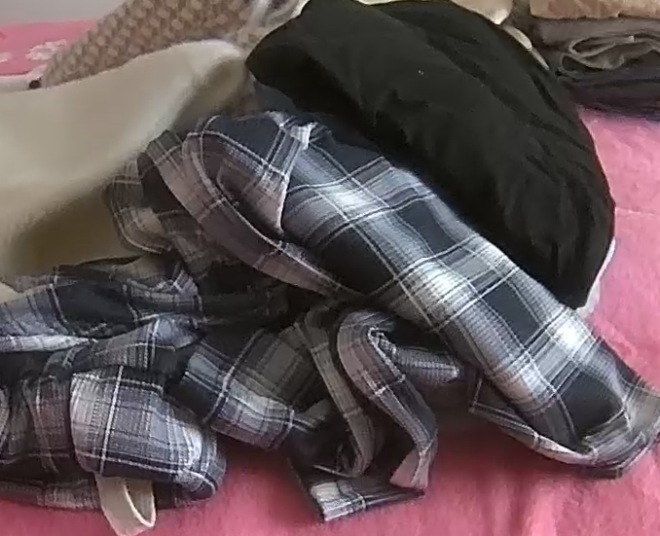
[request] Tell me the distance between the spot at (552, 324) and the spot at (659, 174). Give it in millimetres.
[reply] approx. 347 millimeters
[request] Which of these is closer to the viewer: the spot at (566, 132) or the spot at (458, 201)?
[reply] the spot at (458, 201)
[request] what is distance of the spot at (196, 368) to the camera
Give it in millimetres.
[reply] approx. 283 millimeters
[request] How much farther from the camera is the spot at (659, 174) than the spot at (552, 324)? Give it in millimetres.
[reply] approx. 267 millimeters
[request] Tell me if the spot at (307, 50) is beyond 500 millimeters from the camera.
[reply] no
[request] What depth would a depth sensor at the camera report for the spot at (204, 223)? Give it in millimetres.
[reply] approx. 304 millimeters
